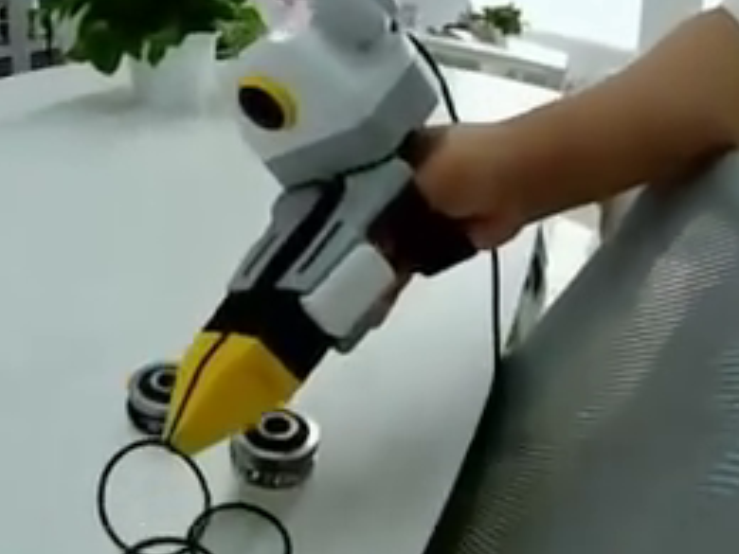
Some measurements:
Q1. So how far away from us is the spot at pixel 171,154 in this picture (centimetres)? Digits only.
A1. 67.8

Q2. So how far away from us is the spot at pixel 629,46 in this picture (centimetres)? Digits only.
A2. 494.0

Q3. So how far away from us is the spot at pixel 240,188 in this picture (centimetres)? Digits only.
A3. 59.6

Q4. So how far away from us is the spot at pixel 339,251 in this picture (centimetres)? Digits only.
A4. 21.1

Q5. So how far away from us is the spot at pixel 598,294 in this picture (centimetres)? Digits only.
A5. 34.8

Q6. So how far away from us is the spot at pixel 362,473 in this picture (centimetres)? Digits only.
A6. 27.9

